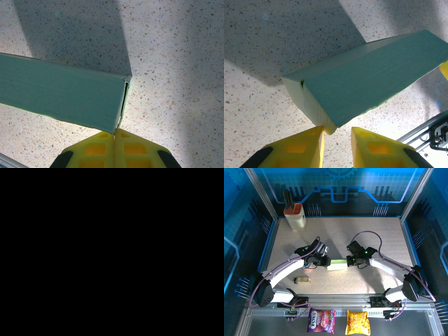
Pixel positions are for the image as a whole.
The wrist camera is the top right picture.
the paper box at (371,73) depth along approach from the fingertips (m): 0.03
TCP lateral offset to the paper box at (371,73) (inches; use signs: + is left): -1
